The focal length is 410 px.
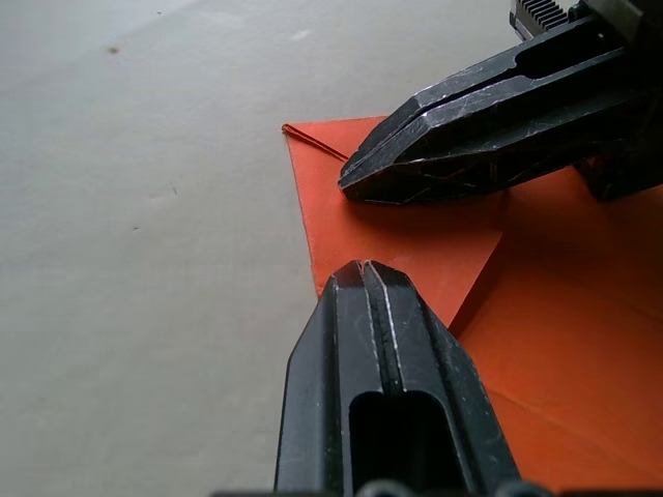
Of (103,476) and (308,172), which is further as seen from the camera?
(308,172)

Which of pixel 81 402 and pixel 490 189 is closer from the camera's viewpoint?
pixel 81 402

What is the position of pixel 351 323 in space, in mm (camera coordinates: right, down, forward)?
(3, 13, 68)

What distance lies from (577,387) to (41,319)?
4.87 inches

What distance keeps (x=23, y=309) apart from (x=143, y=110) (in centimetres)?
7.2

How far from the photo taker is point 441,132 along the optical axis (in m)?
0.10

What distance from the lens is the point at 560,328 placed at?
0.10 m

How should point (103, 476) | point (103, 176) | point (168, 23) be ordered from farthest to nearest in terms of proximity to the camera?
1. point (168, 23)
2. point (103, 176)
3. point (103, 476)

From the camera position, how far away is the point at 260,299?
3.95 inches

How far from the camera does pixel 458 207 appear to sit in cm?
11.8

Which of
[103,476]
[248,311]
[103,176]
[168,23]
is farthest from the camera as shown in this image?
[168,23]

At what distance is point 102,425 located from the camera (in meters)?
0.08

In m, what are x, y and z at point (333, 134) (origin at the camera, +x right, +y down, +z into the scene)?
(0.000, -0.036, 0.133)

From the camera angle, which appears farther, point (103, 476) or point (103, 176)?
point (103, 176)

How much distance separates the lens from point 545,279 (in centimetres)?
10.4

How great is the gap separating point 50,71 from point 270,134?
0.275 feet

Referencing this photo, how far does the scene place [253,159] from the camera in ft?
0.41

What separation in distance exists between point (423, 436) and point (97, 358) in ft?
0.24

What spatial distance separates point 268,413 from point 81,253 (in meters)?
0.07

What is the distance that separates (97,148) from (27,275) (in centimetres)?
4.5

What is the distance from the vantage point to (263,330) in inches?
3.77

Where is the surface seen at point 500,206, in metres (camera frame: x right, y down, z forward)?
(0.049, -0.012, 0.119)

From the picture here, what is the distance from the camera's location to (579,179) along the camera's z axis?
0.13m
